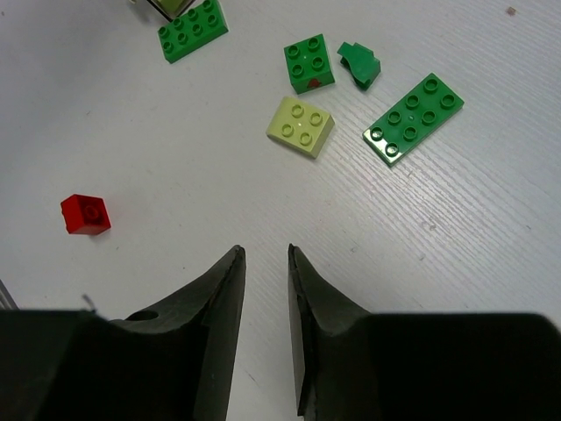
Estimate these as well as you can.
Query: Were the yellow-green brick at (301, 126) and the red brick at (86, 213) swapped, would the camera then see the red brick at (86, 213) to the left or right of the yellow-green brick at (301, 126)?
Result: right
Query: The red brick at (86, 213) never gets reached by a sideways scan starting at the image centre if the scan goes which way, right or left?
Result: right
